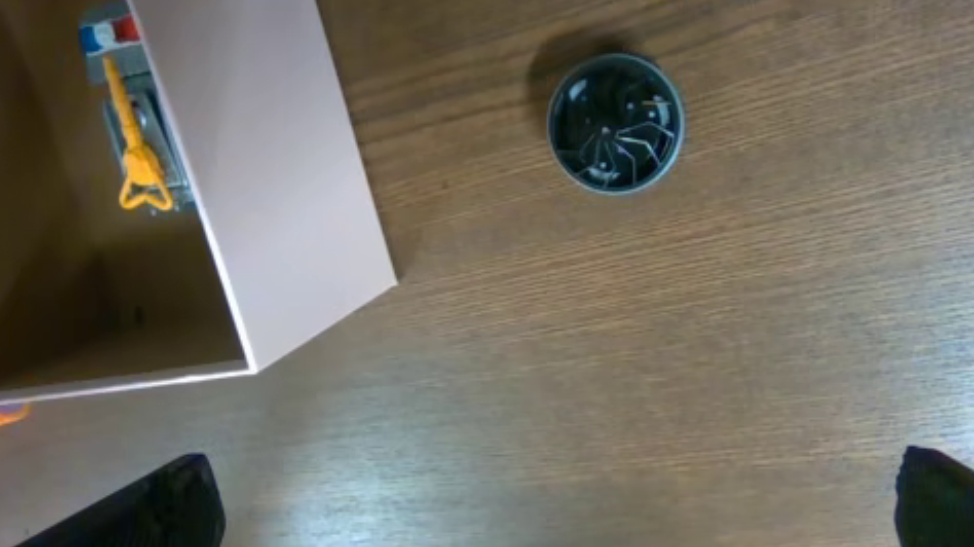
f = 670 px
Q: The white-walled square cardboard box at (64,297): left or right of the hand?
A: Left.
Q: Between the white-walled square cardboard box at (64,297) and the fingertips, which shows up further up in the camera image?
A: The white-walled square cardboard box at (64,297).
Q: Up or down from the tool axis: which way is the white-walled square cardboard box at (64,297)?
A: Down.
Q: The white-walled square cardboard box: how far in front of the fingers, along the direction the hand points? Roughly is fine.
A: ~25cm.
